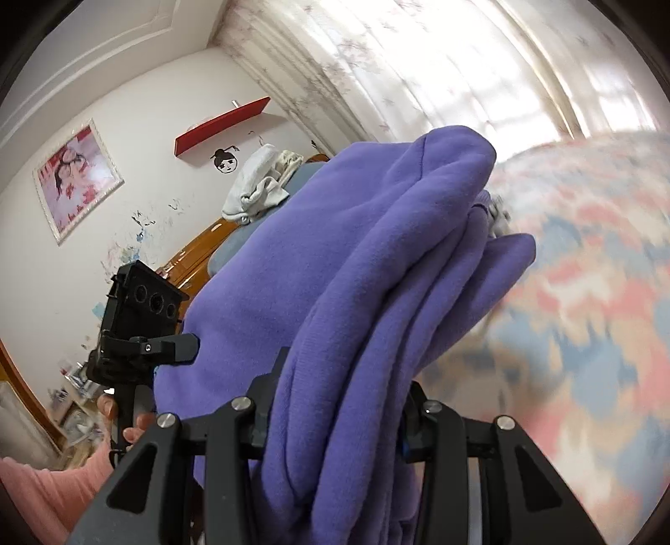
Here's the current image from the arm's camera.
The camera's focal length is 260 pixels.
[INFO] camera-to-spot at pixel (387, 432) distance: 2.8 inches.
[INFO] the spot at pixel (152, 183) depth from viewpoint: 42.5 inches.
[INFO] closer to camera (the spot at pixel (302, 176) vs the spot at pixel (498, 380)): The spot at pixel (498, 380).
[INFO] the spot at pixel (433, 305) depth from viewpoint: 3.4 inches.
